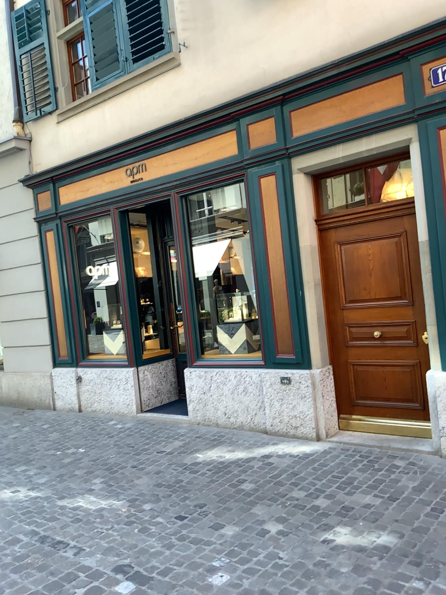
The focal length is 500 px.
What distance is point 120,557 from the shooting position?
3.05 metres

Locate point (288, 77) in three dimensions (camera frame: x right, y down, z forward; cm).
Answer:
(61, -209, 473)

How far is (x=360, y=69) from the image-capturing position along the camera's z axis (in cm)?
434

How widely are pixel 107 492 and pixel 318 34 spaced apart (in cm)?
445

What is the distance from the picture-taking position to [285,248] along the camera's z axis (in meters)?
4.97

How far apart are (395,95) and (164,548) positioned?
3923 mm

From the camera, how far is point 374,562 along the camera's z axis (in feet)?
9.10

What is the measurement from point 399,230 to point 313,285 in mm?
955

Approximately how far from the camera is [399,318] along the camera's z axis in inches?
184

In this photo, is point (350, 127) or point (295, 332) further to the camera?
point (295, 332)

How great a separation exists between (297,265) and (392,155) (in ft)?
4.31

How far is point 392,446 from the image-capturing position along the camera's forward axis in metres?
4.51

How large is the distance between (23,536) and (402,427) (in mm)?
3332

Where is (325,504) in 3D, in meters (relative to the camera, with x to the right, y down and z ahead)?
(0.72, 1.47, 3.51)

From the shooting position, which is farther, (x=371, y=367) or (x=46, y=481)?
(x=371, y=367)

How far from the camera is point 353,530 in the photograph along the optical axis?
313cm

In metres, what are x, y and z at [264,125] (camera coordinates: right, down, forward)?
(0.41, -1.70, 4.96)

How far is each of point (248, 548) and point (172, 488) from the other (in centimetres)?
116

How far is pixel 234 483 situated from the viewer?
4016 mm

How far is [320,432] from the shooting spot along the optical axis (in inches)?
193
